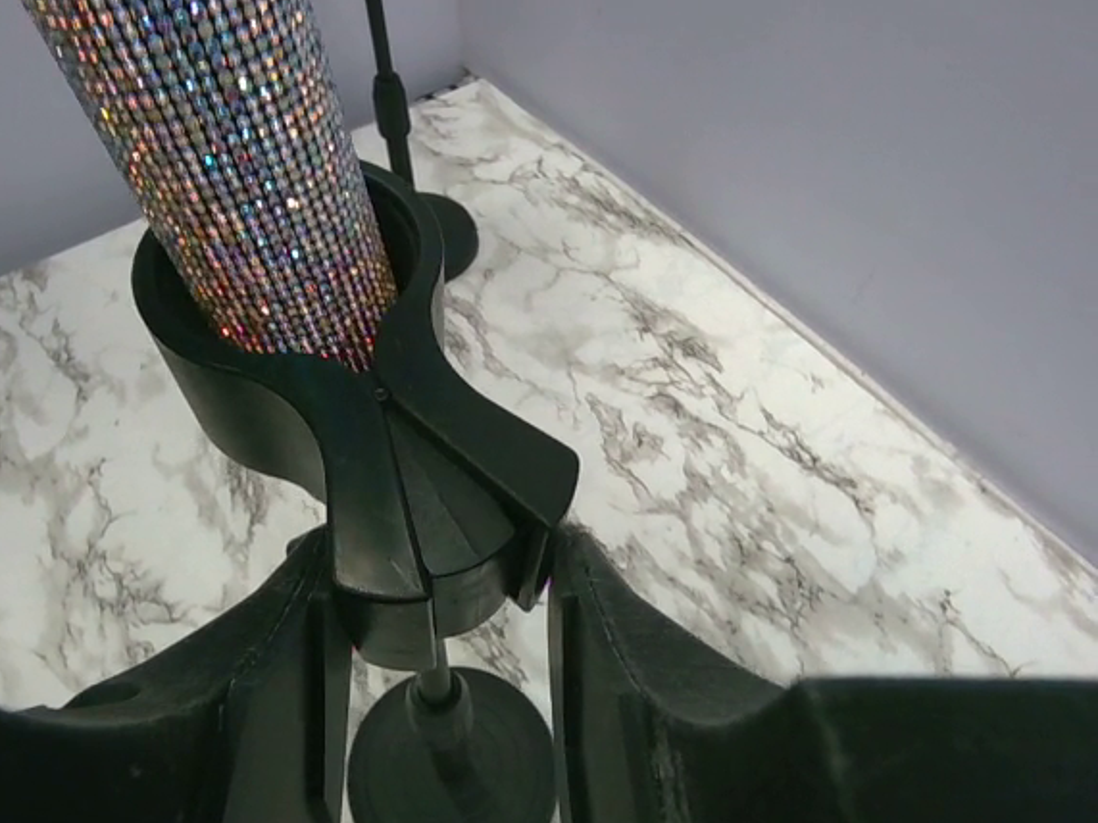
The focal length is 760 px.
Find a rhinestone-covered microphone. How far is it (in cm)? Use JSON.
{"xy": [202, 85], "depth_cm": 10.2}
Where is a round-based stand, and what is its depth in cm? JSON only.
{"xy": [458, 229], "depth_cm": 63.1}
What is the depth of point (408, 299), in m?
0.137
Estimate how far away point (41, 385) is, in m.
0.581
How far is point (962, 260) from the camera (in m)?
0.446
